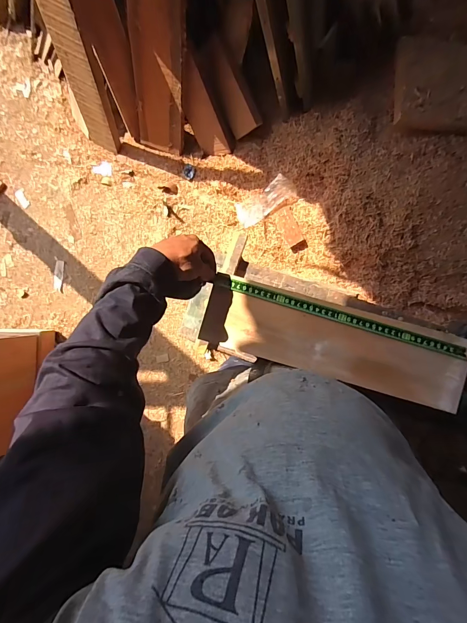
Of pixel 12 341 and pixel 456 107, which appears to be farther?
pixel 12 341

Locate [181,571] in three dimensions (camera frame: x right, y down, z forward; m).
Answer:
(-0.029, 0.146, 0.179)

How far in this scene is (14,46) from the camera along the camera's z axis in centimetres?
144.8

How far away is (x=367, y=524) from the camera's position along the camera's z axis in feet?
0.700

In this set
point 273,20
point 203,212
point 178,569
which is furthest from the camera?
point 203,212

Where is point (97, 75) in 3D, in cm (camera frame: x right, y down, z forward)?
(-45.1, -78.0, 105.1)

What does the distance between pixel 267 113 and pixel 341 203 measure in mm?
536

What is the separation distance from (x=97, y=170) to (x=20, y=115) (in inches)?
17.83

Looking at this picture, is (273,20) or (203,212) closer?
(273,20)

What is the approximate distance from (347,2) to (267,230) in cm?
75.0

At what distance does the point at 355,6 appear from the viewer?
1009 mm

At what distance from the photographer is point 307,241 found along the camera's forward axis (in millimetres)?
1165

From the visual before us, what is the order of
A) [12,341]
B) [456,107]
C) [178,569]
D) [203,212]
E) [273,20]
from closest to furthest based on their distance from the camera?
[178,569] < [273,20] < [456,107] < [12,341] < [203,212]

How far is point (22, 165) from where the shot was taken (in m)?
1.434

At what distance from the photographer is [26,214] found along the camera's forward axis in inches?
56.35

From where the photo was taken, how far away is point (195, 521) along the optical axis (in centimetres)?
21.0

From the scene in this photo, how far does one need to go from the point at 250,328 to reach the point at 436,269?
880 mm

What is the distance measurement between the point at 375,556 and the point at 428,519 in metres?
0.068

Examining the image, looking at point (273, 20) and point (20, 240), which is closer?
point (273, 20)

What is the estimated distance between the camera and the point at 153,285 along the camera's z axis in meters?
0.380

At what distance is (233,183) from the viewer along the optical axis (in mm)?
1278

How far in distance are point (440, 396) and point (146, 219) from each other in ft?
4.096

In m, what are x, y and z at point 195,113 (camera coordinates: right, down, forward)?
(-0.140, -0.742, 1.189)
